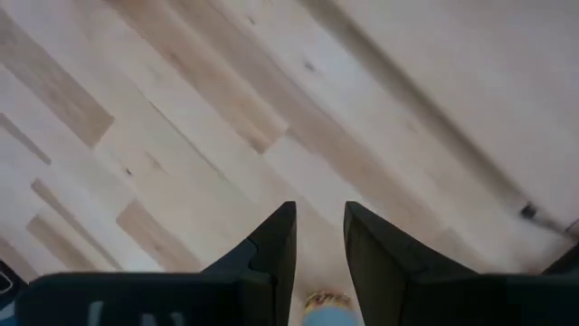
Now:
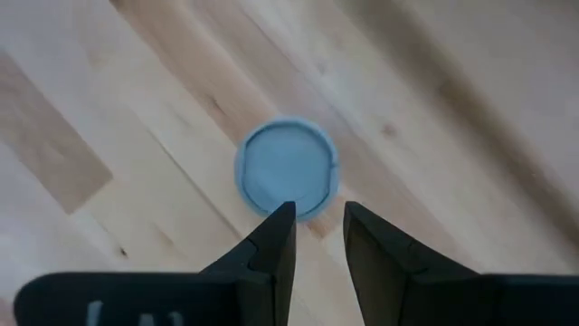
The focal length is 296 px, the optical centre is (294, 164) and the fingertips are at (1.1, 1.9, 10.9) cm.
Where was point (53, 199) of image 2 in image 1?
[78, 137]
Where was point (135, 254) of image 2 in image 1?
[136, 174]
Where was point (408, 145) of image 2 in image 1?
[327, 78]
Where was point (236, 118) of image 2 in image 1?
[192, 67]
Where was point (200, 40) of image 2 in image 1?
[159, 8]
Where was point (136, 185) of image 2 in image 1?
[131, 124]
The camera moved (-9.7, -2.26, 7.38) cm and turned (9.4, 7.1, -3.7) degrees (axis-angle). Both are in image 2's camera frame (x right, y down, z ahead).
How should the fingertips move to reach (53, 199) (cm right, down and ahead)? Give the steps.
Match in image 1: (78, 137)
Lens distortion: small
Without the rotation = (78, 137) rotated by (-9.4, -7.1, 3.7) degrees = (18, 169)
Disparity in x = 18 - 53 = -35 px
Pixels from centre = 18 - 294 = -276 px
Depth = (focal length × move right - pixels from centre × move ahead) / disparity = (296 × (-9.7) - (-276) × 7.38) / (-35) = (-2871.2 - (-2036.88)) / (-35) = -834.32 / (-35) = 23.8 cm
Right of the camera ≈ -19.7 cm
Down from the camera ≈ 2.8 cm
From the fingertips = (right, down, depth) - fingertips = (-19.7, 2.8, 23.8) - (1.1, 1.9, 10.9) = (-20.8, 0.9, 12.9) cm
Between the fingers? no
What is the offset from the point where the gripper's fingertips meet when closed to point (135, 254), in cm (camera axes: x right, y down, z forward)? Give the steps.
Match in image 1: (136, 174)
Lens distortion: small
Without the rotation = (136, 174) rotated by (-9.4, -7.1, 3.7) degrees = (80, 214)
Disparity in x = 80 - 135 = -55 px
Pixels from centre = 80 - 294 = -214 px
Depth = (focal length × move right - pixels from centre × move ahead) / disparity = (296 × (-9.7) - (-214) × 7.38) / (-55) = (-2871.2 - (-1579.32)) / (-55) = -1291.88 / (-55) = 23.5 cm
Right of the camera ≈ -12.8 cm
Down from the camera ≈ 7.2 cm
From the fingertips = (right, down, depth) - fingertips = (-12.8, 7.2, 23.5) - (1.1, 1.9, 10.9) = (-13.9, 5.3, 12.6) cm
Between the fingers? no
